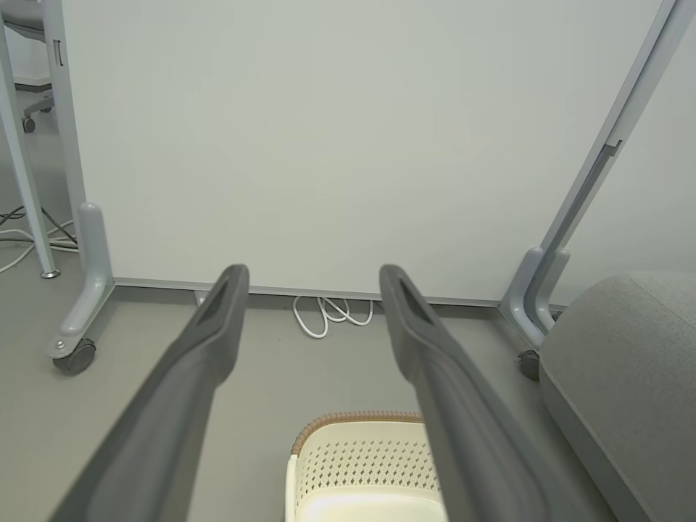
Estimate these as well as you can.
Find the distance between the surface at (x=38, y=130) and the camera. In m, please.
1.527 meters
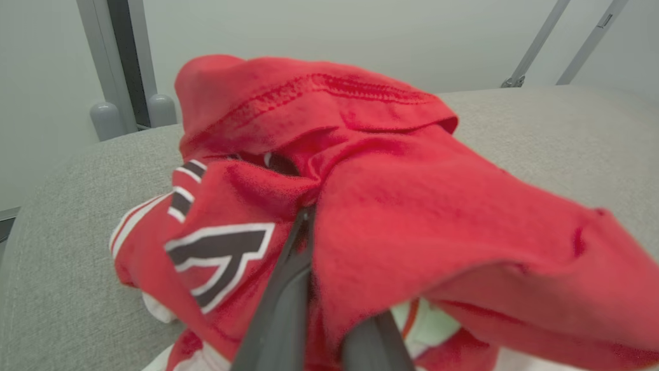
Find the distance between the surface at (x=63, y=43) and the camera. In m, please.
0.387 meters
